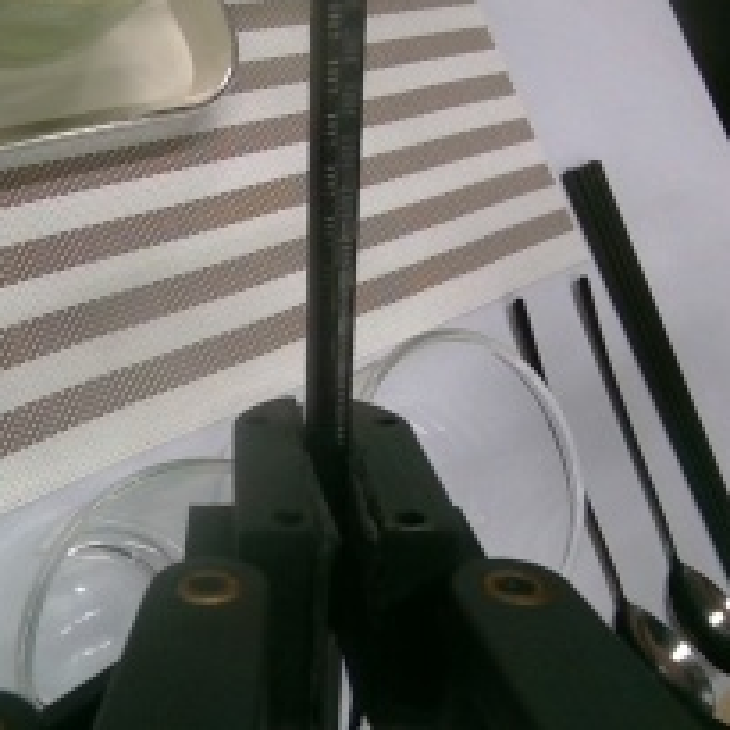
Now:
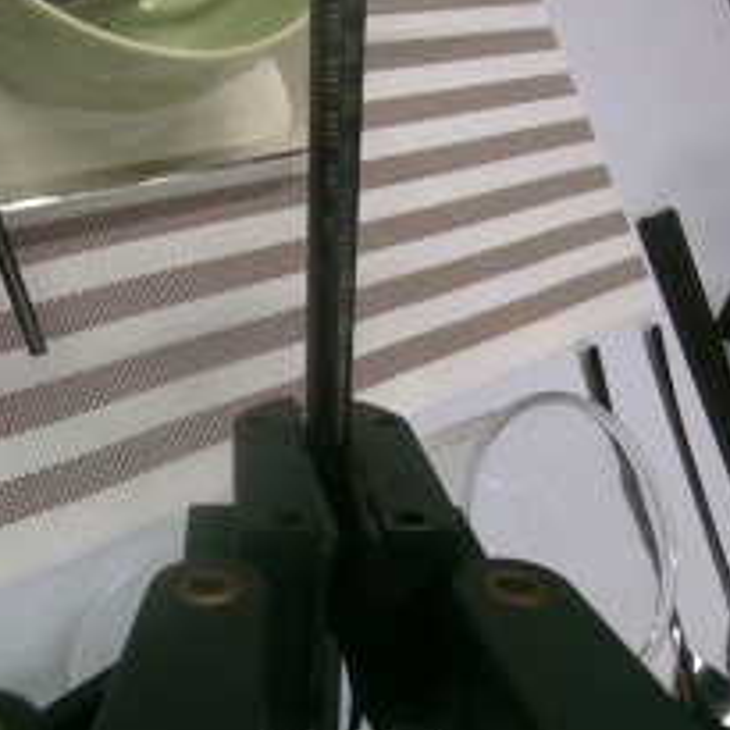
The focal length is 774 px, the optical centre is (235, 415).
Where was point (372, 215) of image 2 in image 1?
[283, 172]
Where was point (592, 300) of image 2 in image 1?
[517, 254]
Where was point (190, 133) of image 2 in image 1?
[87, 90]
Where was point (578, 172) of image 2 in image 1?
[498, 126]
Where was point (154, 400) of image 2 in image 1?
[57, 364]
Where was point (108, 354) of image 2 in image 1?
[6, 318]
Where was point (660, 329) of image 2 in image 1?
[587, 280]
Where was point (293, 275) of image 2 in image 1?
[202, 234]
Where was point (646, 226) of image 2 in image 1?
[570, 178]
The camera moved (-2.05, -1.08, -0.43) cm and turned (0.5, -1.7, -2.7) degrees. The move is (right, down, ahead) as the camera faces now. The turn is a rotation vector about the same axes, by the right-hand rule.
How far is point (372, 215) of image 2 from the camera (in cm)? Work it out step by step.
In image 1: (283, 172)
Lens distortion: small
Corrected for the turn = (283, 172) rotated by (-0.5, 1.7, 2.7) degrees = (317, 182)
Parallax in x = 317 − 372 = -55 px
Pixels from centre = 317 − 235 = 82 px
Depth = (focal length × move right − pixels from centre × move ahead) / parallax = (774 × (-2.05) − 82 × (-0.43)) / (-55) = (-1586.7 − (-35.26)) / (-55) = -1551.44 / (-55) = 28.2 cm
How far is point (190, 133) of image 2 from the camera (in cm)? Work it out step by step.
In image 1: (87, 90)
Lens distortion: small
Corrected for the turn = (87, 90) rotated by (-0.5, 1.7, 2.7) degrees = (126, 93)
Parallax in x = 126 − 190 = -64 px
Pixels from centre = 126 − 235 = -109 px
Depth = (focal length × move right − pixels from centre × move ahead) / parallax = (774 × (-2.05) − (-109) × (-0.43)) / (-64) = (-1586.7 − 46.87) / (-64) = -1633.57 / (-64) = 25.5 cm
